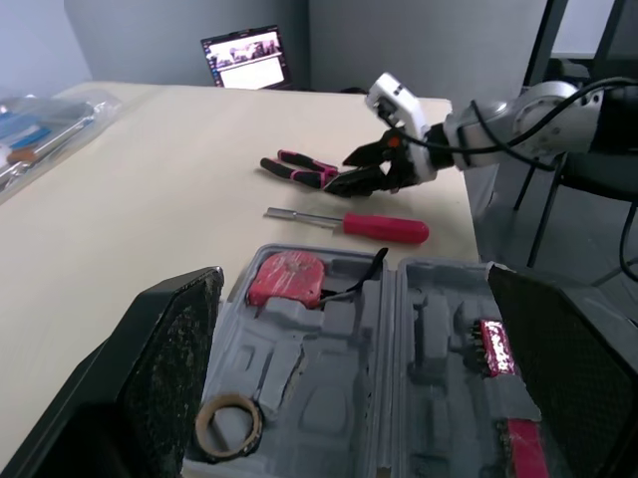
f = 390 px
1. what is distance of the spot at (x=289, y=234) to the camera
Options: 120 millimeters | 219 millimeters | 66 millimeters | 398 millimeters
398 millimeters
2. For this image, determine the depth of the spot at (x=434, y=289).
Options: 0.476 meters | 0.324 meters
0.324 meters
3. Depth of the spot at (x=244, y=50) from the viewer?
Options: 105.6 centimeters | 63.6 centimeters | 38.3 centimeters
105.6 centimeters
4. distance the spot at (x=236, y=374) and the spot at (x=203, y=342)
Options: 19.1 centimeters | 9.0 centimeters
19.1 centimeters
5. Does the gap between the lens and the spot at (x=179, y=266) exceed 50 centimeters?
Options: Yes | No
No
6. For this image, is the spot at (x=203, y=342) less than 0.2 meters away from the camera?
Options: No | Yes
Yes
